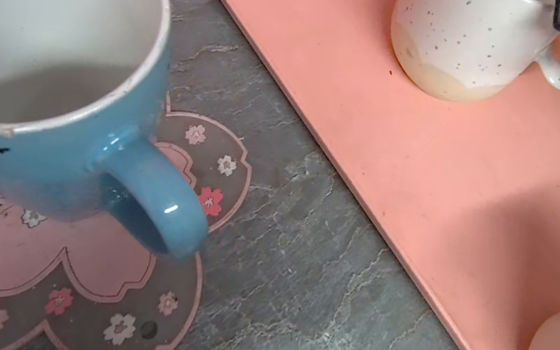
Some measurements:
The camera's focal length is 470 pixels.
At what distance from the camera does the pink flower coaster at x=64, y=287 appear (centimetres)? Leave out the unit.
Answer:
21.7
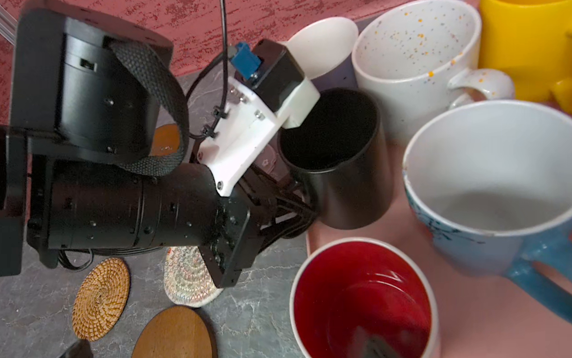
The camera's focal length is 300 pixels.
At what distance from the camera does the glossy black cylindrical mug at x=356, y=188 appear (centimetres)? Leave out the unit.
Answer:
25.8
